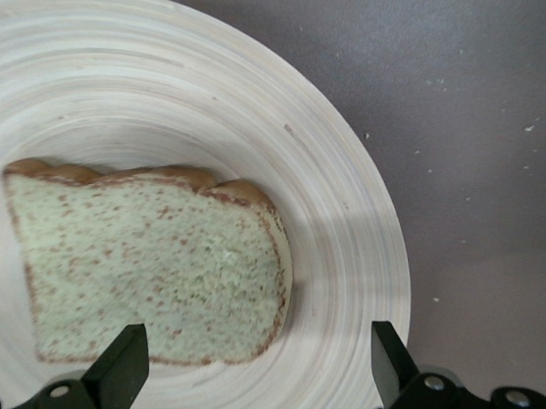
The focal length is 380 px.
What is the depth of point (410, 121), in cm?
19.9
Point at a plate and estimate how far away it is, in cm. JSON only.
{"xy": [361, 249], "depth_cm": 17.9}
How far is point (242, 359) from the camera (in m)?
0.206
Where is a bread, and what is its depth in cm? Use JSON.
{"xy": [154, 268], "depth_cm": 19.6}
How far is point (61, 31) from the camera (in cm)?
15.7
